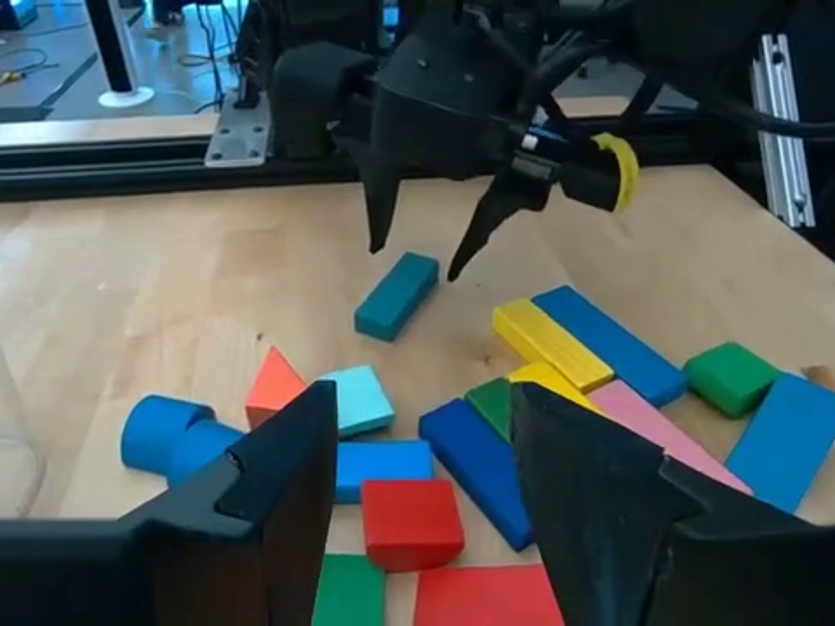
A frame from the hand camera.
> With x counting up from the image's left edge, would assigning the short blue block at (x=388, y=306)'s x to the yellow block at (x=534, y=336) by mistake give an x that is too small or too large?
too small
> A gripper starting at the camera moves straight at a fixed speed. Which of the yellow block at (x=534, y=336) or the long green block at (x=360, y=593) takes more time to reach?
the yellow block
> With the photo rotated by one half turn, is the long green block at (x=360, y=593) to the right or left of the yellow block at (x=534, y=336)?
right
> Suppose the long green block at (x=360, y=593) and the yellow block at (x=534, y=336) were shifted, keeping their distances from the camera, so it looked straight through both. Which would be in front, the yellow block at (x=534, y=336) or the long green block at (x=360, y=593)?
the long green block
